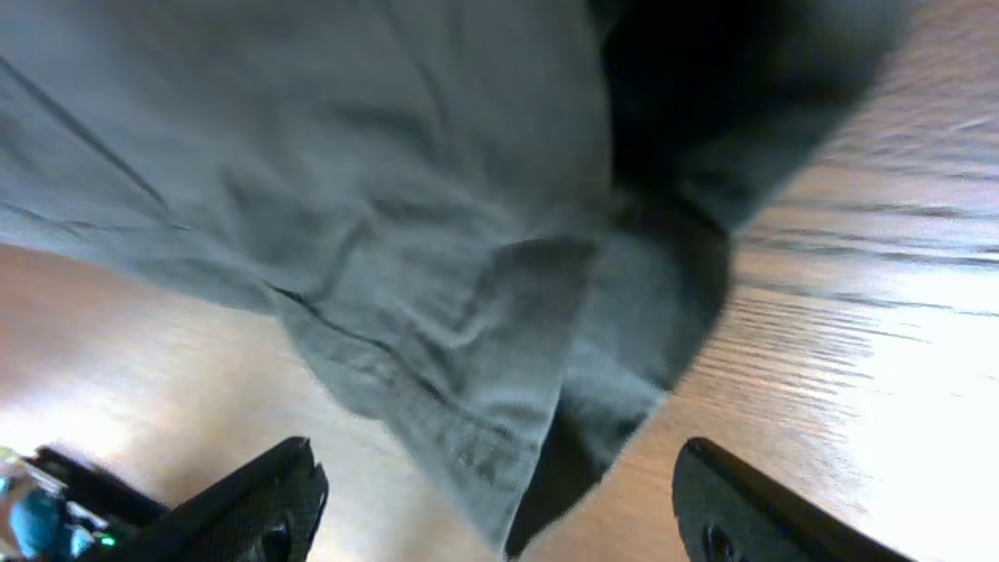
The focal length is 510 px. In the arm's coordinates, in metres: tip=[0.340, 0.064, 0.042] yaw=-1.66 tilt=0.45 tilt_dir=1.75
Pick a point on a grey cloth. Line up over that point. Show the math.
Grey cloth: at (328, 161)
Going straight down, the gripper lands at: (576, 323)
Offset right in the image: about -0.081 m
Offset up in the image: about 0.032 m
Image right, in the arm's axes = (cos(yaw), sin(yaw)) = (cos(-1.66), sin(-1.66)) = (-0.089, -0.996)
Image up, in the arm's axes = (-sin(yaw), cos(yaw)) = (0.996, -0.089)
Move = offset right * image right + offset up * image up = -0.081 * (-0.089, -0.996) + 0.032 * (0.996, -0.089) = (0.039, 0.078) m
Goal = tip + move = (0.340, 0.064) + (0.039, 0.078) = (0.379, 0.142) m
Distance to move = sqrt(0.039^2 + 0.078^2) = 0.087 m
Already lined up (within 0.02 m)? 0.087 >= 0.02, so no
